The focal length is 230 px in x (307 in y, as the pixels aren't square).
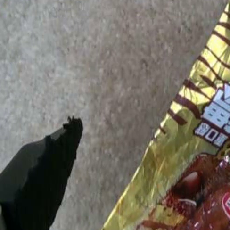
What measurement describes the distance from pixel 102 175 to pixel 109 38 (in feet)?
0.209

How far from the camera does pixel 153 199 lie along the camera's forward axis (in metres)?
0.127

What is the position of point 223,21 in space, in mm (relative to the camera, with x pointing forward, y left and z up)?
(108, -54, 35)

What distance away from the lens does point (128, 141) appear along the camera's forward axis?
0.458ft

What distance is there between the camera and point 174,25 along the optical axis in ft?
0.410

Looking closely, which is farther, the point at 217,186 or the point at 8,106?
the point at 8,106

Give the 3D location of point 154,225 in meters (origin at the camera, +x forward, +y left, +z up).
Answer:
(0.128, -0.023, -0.048)

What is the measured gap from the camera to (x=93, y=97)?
148 mm

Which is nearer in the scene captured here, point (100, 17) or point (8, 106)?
point (100, 17)

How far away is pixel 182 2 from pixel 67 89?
0.082 metres

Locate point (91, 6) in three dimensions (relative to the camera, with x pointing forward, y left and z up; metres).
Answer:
(0.146, 0.013, 0.049)

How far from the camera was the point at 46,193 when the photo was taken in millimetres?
94

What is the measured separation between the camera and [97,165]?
0.490 feet

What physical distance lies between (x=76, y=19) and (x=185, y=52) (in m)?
0.070

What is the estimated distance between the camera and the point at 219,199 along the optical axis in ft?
0.375

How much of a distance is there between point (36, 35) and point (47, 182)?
95 mm

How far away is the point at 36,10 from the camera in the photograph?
16.4cm

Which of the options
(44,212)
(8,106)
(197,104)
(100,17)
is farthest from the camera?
(8,106)

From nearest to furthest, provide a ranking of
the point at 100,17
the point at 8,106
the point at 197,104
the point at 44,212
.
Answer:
the point at 44,212, the point at 197,104, the point at 100,17, the point at 8,106

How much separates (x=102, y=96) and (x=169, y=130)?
0.153ft

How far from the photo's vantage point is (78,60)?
0.152 m

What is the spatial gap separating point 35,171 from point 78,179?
0.234 feet
